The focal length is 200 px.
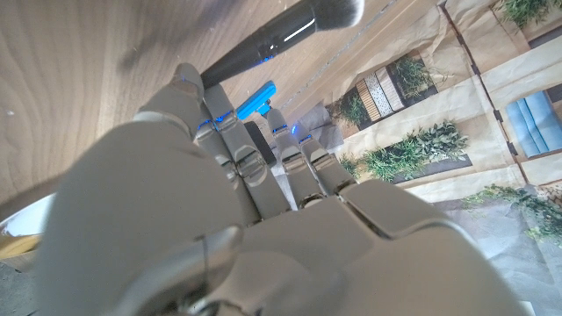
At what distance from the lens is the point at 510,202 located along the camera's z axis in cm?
47.0

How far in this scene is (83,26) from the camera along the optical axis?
0.104 meters

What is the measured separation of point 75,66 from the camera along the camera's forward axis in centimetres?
11.9

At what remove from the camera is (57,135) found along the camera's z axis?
15.7cm

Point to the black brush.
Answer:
(262, 39)

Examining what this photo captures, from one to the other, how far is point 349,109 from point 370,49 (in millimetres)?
187

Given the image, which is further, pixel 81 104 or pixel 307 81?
pixel 307 81

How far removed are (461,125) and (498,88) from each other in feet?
0.296

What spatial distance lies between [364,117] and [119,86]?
0.614m

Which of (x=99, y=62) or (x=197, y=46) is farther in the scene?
(x=197, y=46)

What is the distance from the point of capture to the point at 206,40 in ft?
0.525

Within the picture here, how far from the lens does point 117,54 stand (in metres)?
0.127

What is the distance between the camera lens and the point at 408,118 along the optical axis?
0.545 metres

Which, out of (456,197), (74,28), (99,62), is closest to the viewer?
(74,28)

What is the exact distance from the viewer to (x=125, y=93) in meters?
0.158

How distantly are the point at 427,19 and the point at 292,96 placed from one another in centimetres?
38.1

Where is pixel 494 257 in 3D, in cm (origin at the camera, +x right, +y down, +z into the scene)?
(57.3, 23.0, 51.7)

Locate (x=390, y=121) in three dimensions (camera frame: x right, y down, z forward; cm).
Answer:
(33.3, -11.0, 57.5)
